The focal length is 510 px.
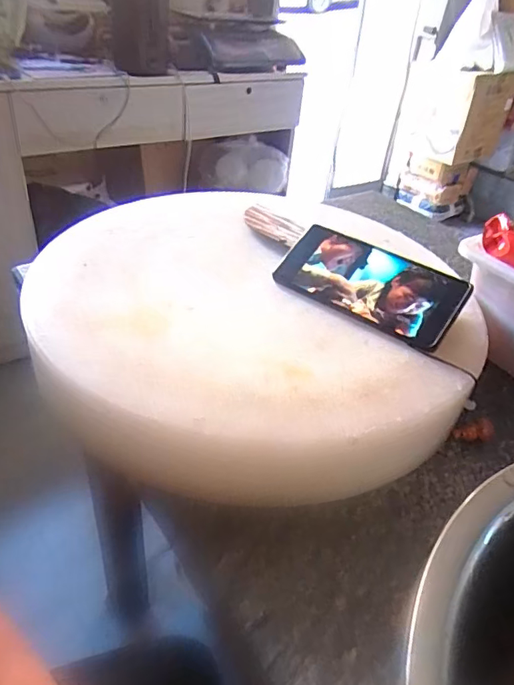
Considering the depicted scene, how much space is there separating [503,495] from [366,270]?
0.780 feet

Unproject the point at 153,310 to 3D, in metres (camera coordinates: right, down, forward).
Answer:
(-0.087, -0.027, 0.432)

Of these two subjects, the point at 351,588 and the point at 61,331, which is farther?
the point at 61,331

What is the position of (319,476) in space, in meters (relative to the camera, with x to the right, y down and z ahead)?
(0.042, 0.090, 0.346)

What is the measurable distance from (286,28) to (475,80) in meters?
0.94

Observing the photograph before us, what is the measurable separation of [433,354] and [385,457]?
10.3 centimetres

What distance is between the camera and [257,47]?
1.67 m

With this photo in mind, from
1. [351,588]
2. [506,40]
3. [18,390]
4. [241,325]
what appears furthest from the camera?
[506,40]

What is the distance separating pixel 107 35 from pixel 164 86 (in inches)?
25.76

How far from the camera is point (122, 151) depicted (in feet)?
5.07

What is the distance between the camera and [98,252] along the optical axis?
1.633ft

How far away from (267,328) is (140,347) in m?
0.10

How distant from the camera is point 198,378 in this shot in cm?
37.0

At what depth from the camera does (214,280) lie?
18.67 inches

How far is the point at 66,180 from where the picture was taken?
1.70 metres

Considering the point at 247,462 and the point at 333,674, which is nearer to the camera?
the point at 333,674

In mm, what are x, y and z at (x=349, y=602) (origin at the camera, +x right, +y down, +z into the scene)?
(58, 162, 319)

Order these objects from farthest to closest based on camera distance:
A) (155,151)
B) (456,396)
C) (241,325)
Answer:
(155,151), (241,325), (456,396)

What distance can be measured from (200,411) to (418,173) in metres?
2.54

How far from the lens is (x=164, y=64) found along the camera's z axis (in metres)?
1.38

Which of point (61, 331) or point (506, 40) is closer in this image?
point (61, 331)

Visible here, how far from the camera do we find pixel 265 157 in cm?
171.0

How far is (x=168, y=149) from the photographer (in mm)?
1582
